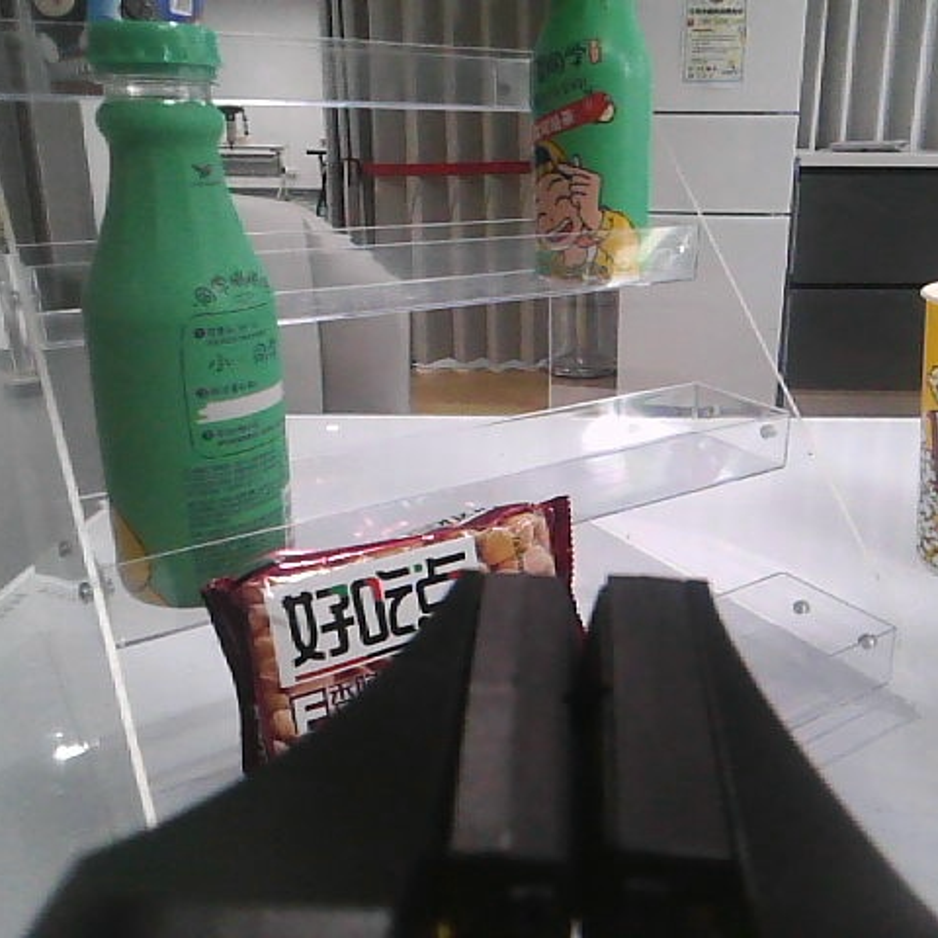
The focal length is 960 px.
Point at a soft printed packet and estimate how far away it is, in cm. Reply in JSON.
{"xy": [311, 624], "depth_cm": 32.9}
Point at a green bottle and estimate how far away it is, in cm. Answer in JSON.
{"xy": [180, 323], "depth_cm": 32.9}
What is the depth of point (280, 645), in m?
0.323
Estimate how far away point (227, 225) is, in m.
0.343
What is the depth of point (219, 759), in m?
0.433
